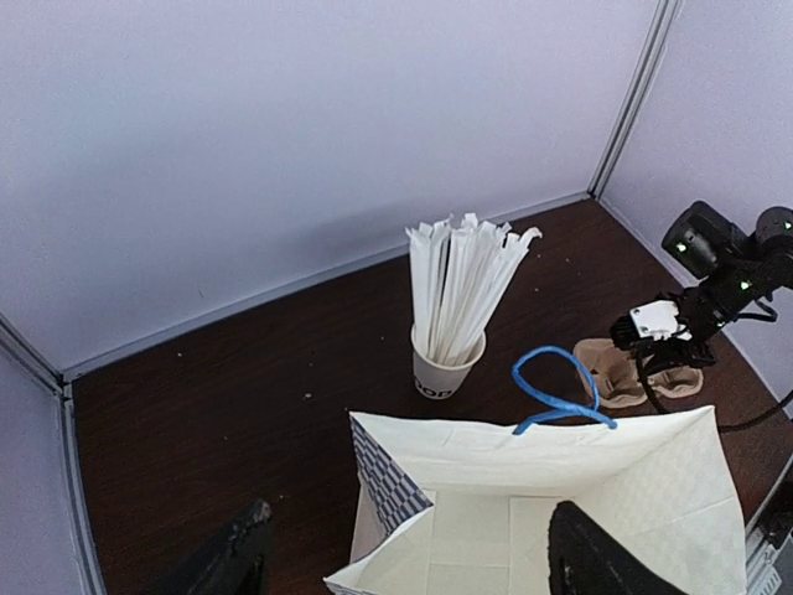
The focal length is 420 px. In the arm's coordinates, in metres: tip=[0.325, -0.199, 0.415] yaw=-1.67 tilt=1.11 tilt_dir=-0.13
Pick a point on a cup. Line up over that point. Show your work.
Cup: pixel (436, 381)
Where the gripper would land: (386, 580)
Error right in the picture ≈ 0.051 m
Error up in the picture ≈ 0.230 m
Picture right, in the arm's axes = (cos(yaw), sin(yaw)) = (cos(-1.67), sin(-1.67)) = (-0.099, -0.995)
Picture up, in the arm's axes = (-sin(yaw), cos(yaw)) = (0.995, -0.099)
Move = error right × picture right + error up × picture up = 0.051 × (-0.099, -0.995) + 0.230 × (0.995, -0.099) = (0.224, -0.074) m
New position = tip + move = (0.325, -0.199) + (0.224, -0.074) = (0.549, -0.273) m
Distance to move = √(0.224² + (-0.074)²) = 0.236 m
Lined up before moving (within 0.02 m)? 0.236 ≥ 0.02, so no
